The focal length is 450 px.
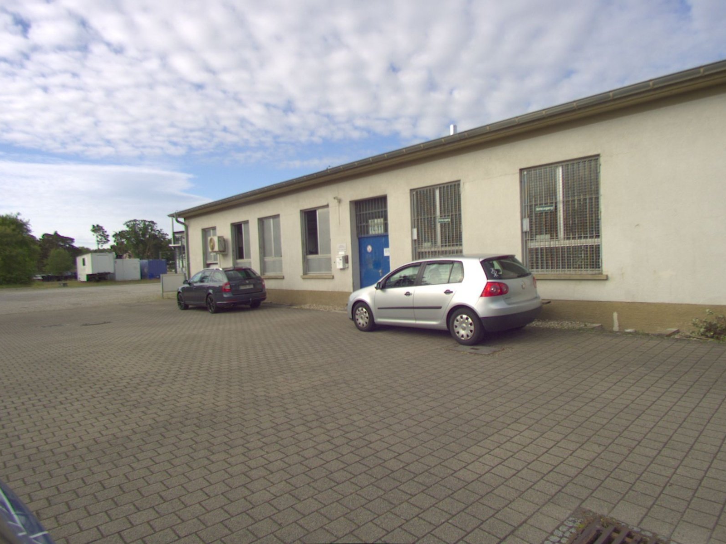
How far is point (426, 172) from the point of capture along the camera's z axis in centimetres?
1154

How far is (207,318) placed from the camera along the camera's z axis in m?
14.0

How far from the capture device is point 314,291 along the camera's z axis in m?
15.3

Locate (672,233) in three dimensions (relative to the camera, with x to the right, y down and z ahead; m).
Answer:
(5.29, -0.64, 7.76)

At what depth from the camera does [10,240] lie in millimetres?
62420

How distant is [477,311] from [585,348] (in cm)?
163

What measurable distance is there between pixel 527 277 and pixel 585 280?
1912 millimetres

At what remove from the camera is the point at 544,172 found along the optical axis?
9.37 metres

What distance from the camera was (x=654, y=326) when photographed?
8.01 metres

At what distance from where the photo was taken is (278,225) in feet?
55.8

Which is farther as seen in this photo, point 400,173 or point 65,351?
point 400,173

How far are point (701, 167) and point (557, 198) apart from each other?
2369mm

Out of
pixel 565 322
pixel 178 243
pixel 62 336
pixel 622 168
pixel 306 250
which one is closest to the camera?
pixel 622 168

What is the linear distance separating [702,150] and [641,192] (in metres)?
1.04

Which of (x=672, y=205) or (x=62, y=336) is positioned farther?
(x=62, y=336)

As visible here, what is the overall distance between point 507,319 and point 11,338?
1224cm

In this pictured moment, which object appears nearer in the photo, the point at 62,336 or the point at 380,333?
the point at 380,333

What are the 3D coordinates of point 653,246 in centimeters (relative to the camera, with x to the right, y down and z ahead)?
(509, -44, 796)

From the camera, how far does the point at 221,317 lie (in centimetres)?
1381

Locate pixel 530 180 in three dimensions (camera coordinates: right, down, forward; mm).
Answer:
(3599, -1915, 9747)

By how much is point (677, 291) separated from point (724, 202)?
153 centimetres

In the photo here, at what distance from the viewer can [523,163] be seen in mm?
9646

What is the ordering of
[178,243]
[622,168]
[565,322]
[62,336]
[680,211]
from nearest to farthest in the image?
[680,211]
[622,168]
[565,322]
[62,336]
[178,243]
